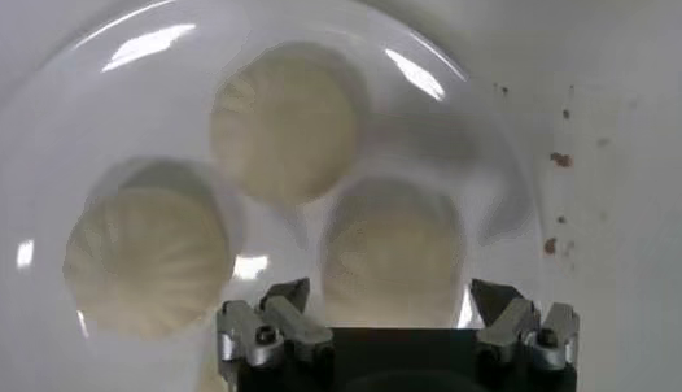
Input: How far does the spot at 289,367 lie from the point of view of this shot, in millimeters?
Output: Around 146 millimeters
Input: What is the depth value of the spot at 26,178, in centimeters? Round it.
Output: Around 23 centimeters
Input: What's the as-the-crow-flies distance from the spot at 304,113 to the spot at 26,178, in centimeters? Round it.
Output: Around 15 centimeters
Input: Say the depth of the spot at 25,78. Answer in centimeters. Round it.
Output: Around 25 centimeters
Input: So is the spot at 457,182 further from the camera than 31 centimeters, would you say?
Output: No
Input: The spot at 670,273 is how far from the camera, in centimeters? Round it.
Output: Around 27 centimeters
